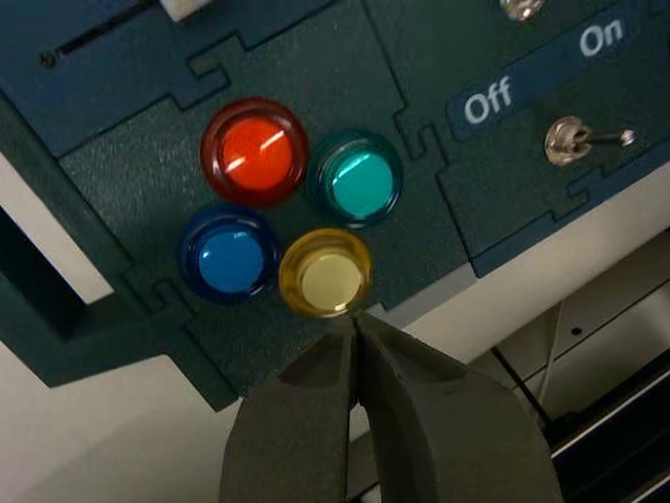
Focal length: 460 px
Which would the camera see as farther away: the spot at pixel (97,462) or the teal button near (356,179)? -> The farther one is the spot at pixel (97,462).
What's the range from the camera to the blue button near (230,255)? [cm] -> I'd estimate 14.2 cm.
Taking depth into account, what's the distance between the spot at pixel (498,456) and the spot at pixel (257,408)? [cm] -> Roughly 4.0 cm.
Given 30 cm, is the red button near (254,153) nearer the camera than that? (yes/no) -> Yes.
